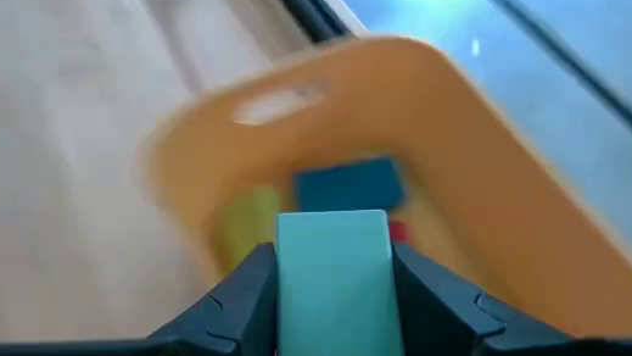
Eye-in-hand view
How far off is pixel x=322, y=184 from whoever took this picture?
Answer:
8.6 in
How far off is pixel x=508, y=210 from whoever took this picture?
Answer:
7.5 in
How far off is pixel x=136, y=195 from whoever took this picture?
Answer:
8.8 in
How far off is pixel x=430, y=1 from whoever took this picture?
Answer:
59.2 in
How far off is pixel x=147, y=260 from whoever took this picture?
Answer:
8.1 in
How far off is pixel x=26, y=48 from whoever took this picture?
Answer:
10.6 in
